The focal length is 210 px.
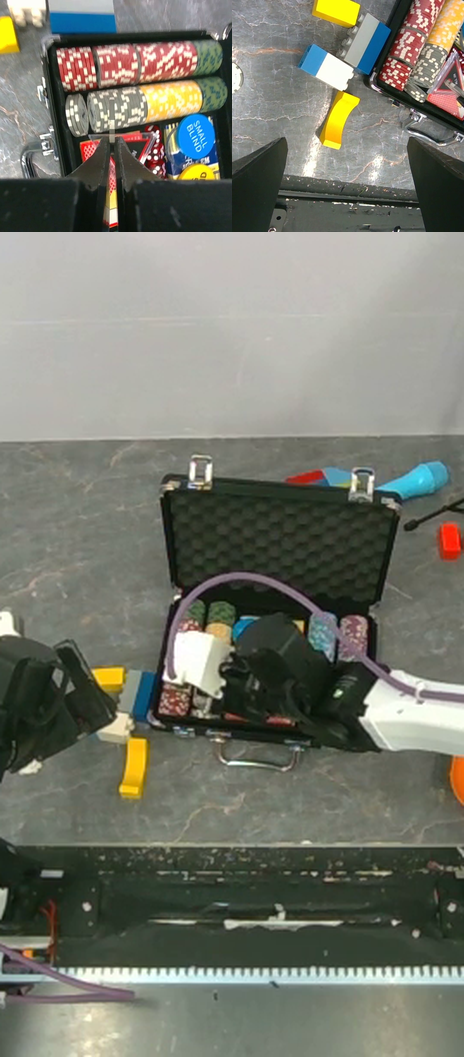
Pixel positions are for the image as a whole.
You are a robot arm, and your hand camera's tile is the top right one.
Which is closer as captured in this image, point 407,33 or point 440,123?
point 407,33

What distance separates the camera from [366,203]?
0.356 metres

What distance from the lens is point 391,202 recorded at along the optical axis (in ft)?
1.257

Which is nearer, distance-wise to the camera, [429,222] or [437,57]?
[429,222]

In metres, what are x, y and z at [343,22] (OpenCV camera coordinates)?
(-0.006, -0.115, 0.258)

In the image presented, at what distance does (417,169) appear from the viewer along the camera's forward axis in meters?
0.126

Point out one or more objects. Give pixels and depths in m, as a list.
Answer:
- yellow curved block (337, 120): 0.292 m

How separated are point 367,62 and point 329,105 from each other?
7.9 cm

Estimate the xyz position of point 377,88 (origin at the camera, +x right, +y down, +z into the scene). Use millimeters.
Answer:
(38, -36, 274)

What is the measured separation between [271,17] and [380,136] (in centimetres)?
22.2

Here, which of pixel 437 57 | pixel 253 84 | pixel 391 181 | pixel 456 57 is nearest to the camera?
pixel 253 84

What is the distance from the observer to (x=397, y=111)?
0.334 m

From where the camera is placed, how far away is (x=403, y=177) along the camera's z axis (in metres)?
0.372

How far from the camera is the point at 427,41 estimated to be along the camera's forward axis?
285 millimetres

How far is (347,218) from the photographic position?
347 mm

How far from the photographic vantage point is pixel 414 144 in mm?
132

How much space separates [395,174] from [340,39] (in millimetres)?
238

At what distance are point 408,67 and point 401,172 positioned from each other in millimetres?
187
